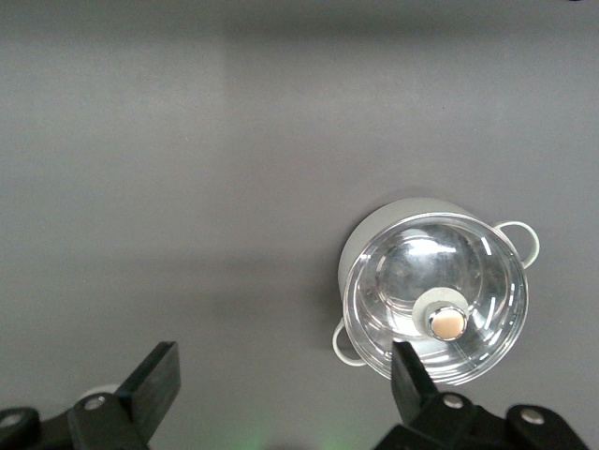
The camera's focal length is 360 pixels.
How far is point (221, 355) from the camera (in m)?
0.660
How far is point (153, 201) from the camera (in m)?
0.608
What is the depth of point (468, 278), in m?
0.560
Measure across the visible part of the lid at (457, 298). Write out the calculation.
True span ≈ 24.0 cm
Edges: (343, 298), (526, 298)
Span in pixels = 526 - 343 = 183 px
